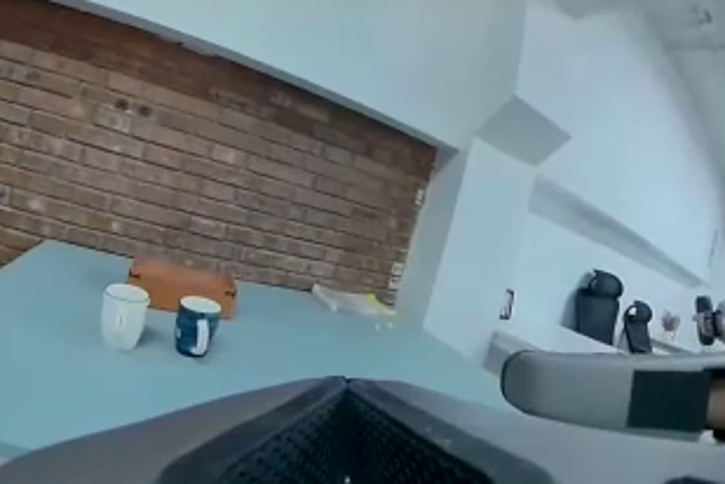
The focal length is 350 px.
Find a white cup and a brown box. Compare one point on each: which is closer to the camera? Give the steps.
White cup: pixel (123, 311), depth ~ 49.5 cm
Brown box: pixel (184, 285), depth ~ 72.3 cm
Comparison: 49.5 < 72.3
Answer: white cup
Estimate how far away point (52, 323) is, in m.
0.493
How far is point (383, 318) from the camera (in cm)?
113.3
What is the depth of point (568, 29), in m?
1.190
